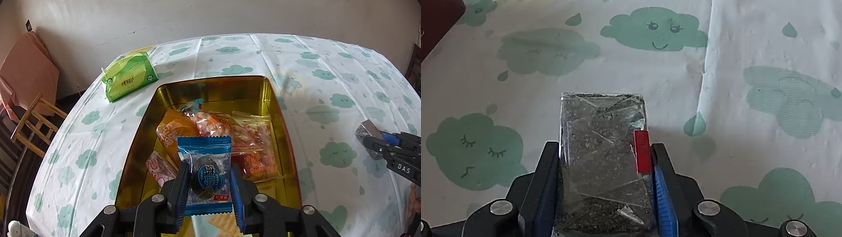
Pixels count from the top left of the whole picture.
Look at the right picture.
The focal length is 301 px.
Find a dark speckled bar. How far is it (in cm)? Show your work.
Location: (602, 133)
Endpoints: (561, 167), (650, 168)
Size in the image = sqrt((650 - 561)**2 + (168 - 167)**2) = 89 px
Physical size ~ 3.3 cm
Distance from the camera = focal length * physical size / size in the image = 301 * 3.3 / 89 = 11.2 cm
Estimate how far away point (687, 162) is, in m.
0.130
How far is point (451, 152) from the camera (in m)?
0.151
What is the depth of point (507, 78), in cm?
18.3
